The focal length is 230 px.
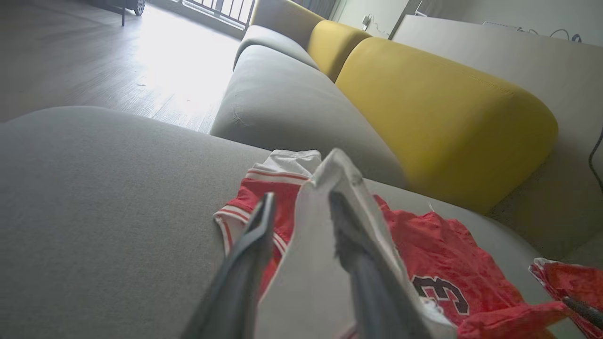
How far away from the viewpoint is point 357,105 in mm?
1173

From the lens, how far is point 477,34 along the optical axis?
1.013 metres

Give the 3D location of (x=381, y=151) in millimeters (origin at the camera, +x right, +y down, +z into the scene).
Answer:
(244, -85, 704)

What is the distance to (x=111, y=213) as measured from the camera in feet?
0.621

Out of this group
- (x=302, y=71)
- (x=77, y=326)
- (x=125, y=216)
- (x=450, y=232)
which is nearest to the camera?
(x=77, y=326)

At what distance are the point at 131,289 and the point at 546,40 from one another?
4.170 feet

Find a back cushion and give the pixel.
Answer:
(438, 108)

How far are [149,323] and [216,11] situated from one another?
12.986ft

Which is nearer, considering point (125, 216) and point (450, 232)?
point (125, 216)

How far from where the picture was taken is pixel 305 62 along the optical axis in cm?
152.4

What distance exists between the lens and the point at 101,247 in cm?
16.6

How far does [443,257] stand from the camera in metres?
0.306

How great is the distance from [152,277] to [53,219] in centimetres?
9.3

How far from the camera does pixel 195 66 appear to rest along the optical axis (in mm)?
1670

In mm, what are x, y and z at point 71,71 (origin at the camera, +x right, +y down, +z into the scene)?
(-1051, -494, 986)

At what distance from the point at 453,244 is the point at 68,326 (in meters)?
0.434

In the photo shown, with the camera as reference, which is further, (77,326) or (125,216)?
(125,216)

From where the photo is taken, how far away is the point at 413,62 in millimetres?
892
